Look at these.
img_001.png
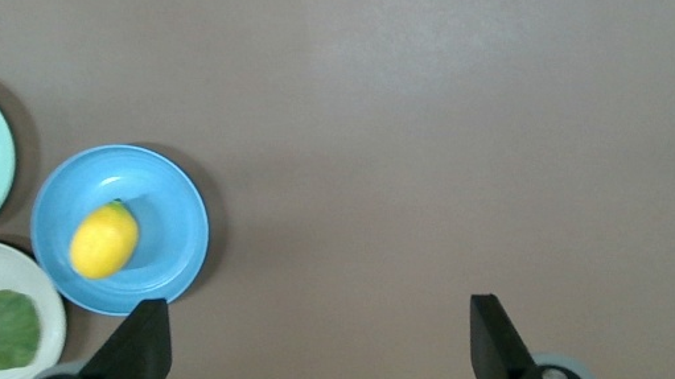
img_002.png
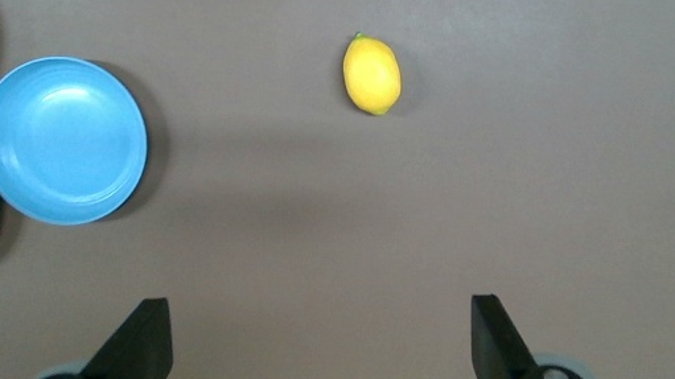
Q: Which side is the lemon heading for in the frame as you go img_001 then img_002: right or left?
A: Right
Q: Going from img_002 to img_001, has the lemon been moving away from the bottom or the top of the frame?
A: The top
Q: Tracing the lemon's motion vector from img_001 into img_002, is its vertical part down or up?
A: Up
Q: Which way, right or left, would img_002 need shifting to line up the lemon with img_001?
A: Left
